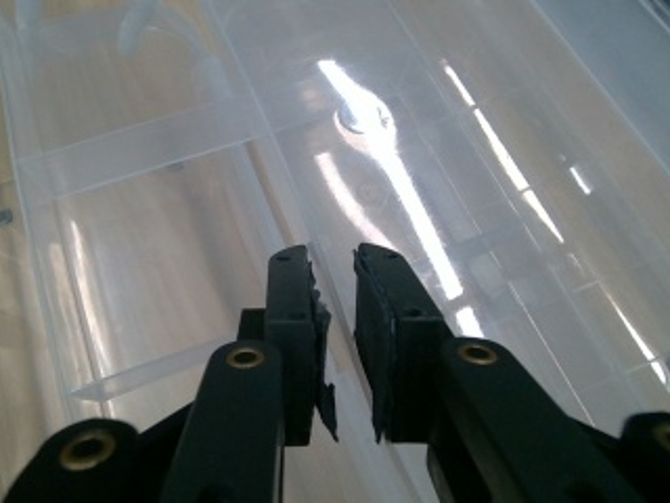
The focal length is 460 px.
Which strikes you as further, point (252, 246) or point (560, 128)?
point (560, 128)

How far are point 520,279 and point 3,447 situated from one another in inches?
13.16

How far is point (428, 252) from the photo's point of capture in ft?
1.046

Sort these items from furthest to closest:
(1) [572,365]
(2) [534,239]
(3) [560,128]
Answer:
(3) [560,128], (2) [534,239], (1) [572,365]

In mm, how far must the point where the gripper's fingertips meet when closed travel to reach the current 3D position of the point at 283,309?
32

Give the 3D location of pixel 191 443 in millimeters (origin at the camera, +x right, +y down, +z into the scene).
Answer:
(-17, 22, 52)

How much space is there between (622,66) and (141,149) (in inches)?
15.94

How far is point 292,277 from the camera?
0.094 metres

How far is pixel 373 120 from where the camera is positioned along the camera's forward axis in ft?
1.169

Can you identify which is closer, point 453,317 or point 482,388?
point 482,388

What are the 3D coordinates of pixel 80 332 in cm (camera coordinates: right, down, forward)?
(-15.7, 5.0, 26.6)

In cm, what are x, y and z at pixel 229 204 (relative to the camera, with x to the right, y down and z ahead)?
(-7.4, -3.3, 31.2)

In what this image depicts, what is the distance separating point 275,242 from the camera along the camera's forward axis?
0.306 meters

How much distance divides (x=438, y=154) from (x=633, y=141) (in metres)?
0.160

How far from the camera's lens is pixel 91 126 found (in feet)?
1.058

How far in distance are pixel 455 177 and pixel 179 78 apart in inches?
8.92

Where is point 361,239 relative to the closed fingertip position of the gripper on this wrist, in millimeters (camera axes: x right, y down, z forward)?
(19, -15, 203)

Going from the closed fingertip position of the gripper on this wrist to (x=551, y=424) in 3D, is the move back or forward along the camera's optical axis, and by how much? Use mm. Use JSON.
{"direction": "back", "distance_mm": 55}

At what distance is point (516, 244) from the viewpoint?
0.331 metres

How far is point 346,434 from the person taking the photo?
0.266 metres

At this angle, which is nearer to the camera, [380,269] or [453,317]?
[380,269]

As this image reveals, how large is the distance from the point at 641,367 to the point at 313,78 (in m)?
0.307

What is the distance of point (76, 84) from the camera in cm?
33.5

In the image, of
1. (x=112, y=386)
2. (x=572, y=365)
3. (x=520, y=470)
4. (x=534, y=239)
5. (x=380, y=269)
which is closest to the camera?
(x=520, y=470)

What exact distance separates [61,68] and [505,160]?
1.157 feet

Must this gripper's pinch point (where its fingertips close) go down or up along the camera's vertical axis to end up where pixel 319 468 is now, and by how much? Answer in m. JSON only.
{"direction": "down", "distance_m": 0.116}

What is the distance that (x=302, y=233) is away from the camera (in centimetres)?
31.1
